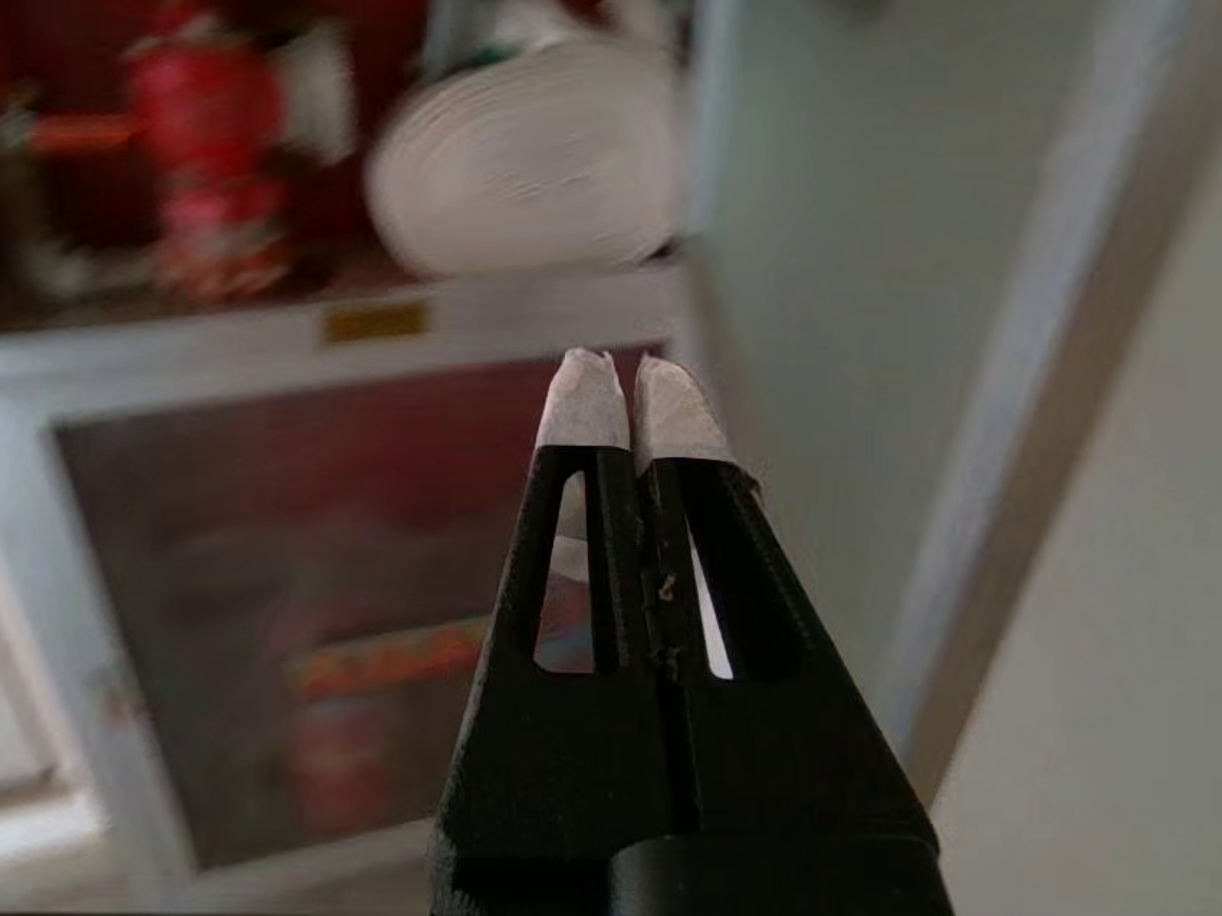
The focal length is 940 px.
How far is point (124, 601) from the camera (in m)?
0.884
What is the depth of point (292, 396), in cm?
81.2
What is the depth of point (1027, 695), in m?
0.628
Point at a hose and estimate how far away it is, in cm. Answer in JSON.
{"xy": [529, 170], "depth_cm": 79.7}
